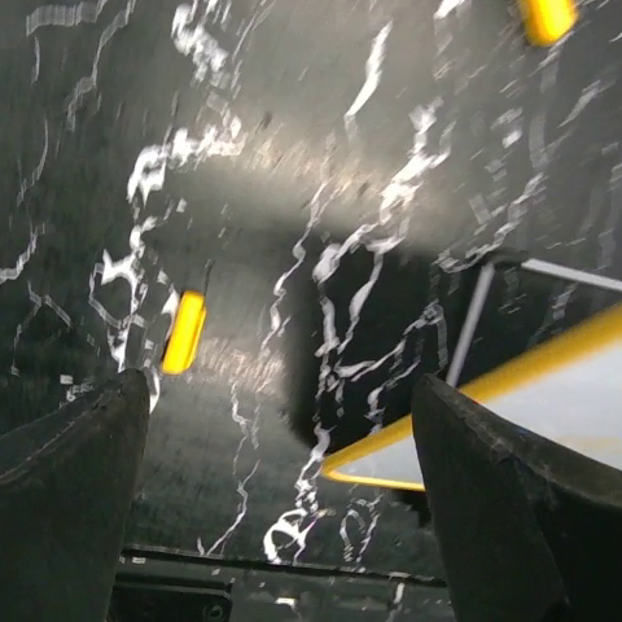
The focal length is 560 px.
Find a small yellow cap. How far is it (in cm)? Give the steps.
Location: (180, 353)
Edge pixels: (174, 374), (197, 291)
Size in pixels = sqrt((197 - 174)^2 + (374 - 291)^2) = 86 px
Physical size ≈ 4.5 cm
Distance from the camera = focal length * physical size / size in pixels = 560 * 4.5 / 86 = 29.3 cm
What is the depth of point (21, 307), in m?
0.281
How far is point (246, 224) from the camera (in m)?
0.299
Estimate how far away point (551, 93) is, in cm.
32.4
